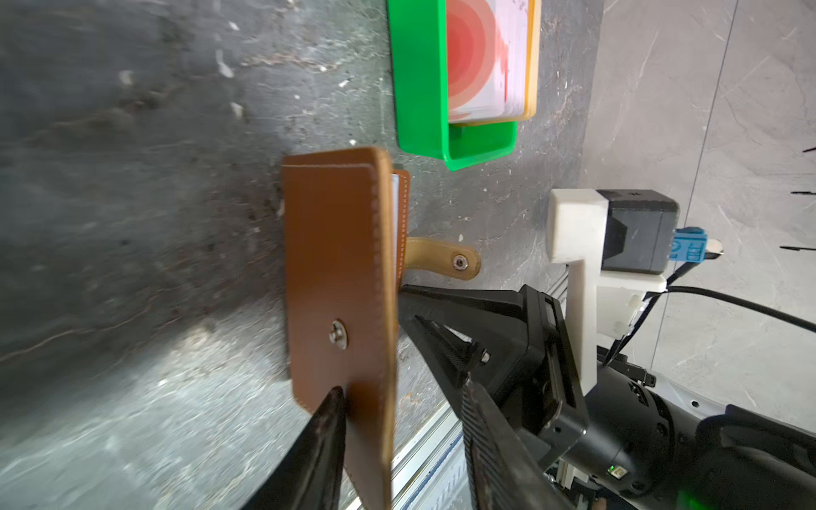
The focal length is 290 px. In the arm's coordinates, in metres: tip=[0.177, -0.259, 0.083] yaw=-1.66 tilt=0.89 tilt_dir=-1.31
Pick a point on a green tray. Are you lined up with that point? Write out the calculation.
Green tray: pixel (420, 54)
Where the gripper would land, going straight down: (292, 332)
Gap right in the picture ≈ 0.059 m
Gap up in the picture ≈ 0.125 m
Picture right, in the arm's axes = (cos(yaw), sin(yaw)) = (cos(-1.66), sin(-1.66)) = (-0.089, -0.996)
Picture up, in the arm's axes = (-sin(yaw), cos(yaw)) = (0.996, -0.089)
Move = gap right × picture right + gap up × picture up = 0.059 × (-0.089, -0.996) + 0.125 × (0.996, -0.089) = (0.119, -0.070) m
Target = tip + move = (0.177, -0.259) + (0.119, -0.070) = (0.296, -0.329) m
Distance to move = √(0.119² + (-0.070)²) = 0.138 m
Lined up (within 0.02 m)? 0.138 ≥ 0.02, so no
